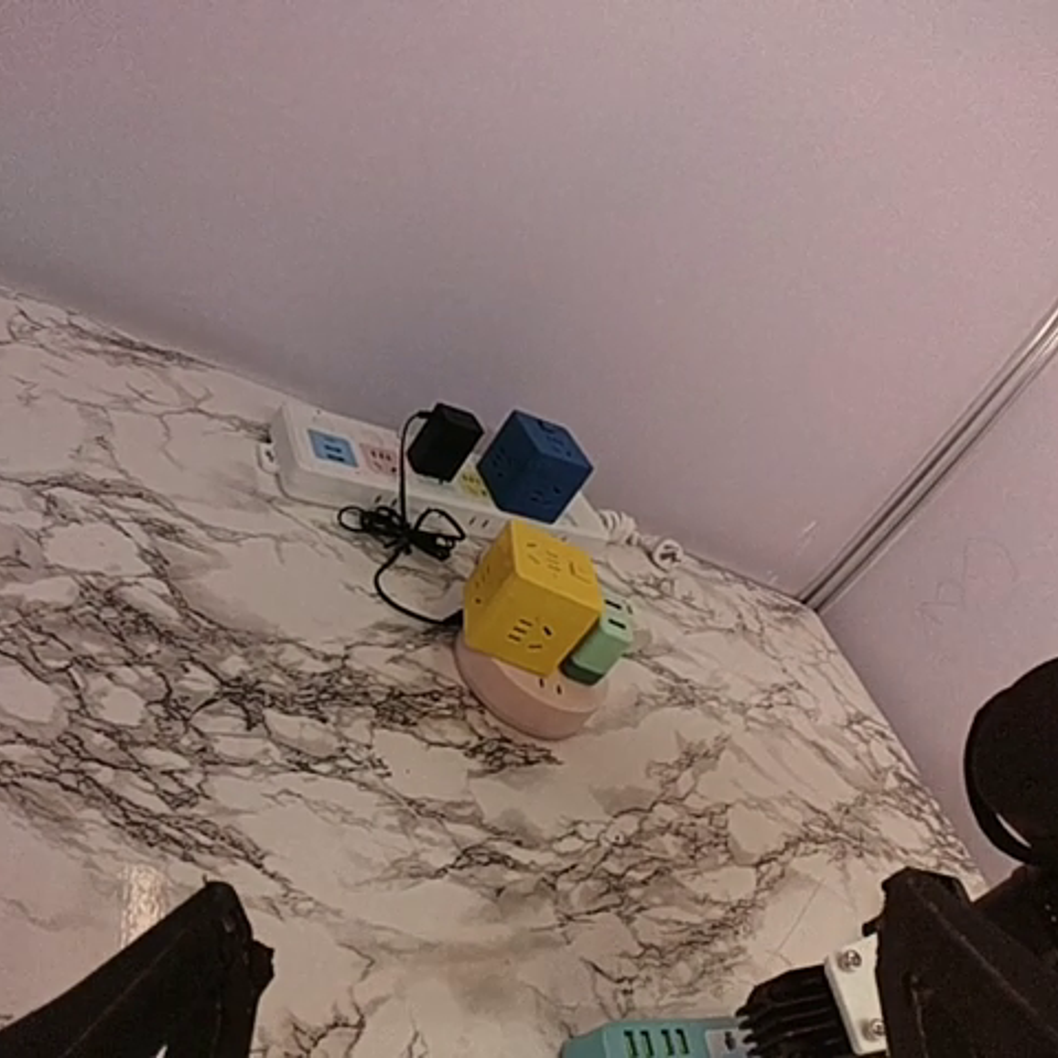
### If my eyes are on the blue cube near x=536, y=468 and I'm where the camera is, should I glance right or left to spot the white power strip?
left

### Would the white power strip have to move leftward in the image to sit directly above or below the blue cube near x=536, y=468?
no

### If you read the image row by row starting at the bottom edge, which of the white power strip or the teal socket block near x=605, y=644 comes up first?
the teal socket block

